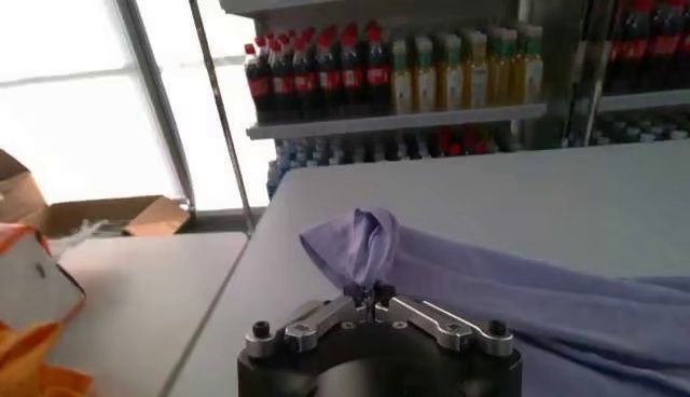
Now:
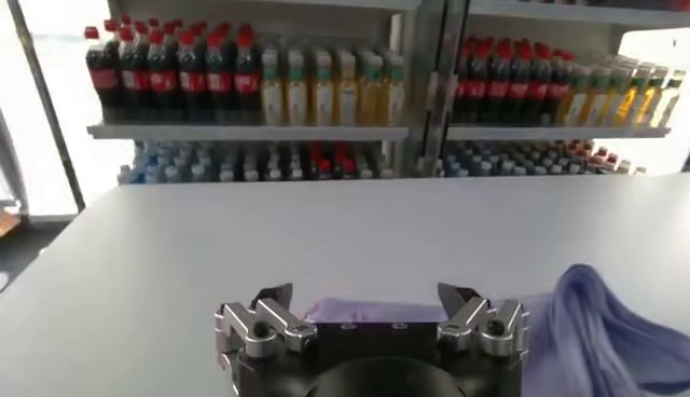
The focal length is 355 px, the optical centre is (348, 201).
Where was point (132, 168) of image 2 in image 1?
[278, 164]
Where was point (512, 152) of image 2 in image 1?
[681, 122]
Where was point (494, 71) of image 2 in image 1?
[658, 25]
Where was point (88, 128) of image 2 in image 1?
[247, 131]
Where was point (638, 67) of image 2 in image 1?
out of view
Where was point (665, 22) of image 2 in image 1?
out of view
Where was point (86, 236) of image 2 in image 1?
[285, 208]
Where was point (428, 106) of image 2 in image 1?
[574, 78]
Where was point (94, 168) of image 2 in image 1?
[241, 169]
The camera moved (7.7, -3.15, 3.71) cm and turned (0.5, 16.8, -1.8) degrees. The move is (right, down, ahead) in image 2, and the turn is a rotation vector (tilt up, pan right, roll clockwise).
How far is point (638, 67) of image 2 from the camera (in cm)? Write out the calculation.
Same point in image 1: out of view, so can't triangulate
Estimated depth ≈ 116.4 cm
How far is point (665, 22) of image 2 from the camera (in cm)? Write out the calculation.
Same point in image 1: out of view, so can't triangulate
Estimated depth ≈ 107.7 cm
